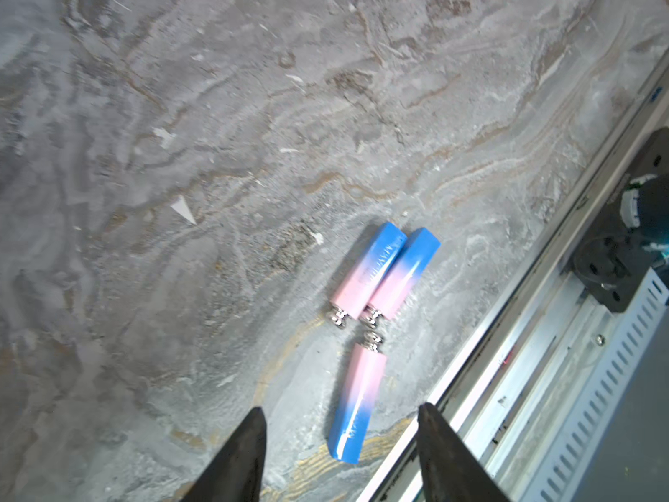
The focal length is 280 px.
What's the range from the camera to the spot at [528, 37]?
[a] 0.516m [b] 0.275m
b
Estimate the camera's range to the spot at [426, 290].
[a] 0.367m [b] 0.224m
b
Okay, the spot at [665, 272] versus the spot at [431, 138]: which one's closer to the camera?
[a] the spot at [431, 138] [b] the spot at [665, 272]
a
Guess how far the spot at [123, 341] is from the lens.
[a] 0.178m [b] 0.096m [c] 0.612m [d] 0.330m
a
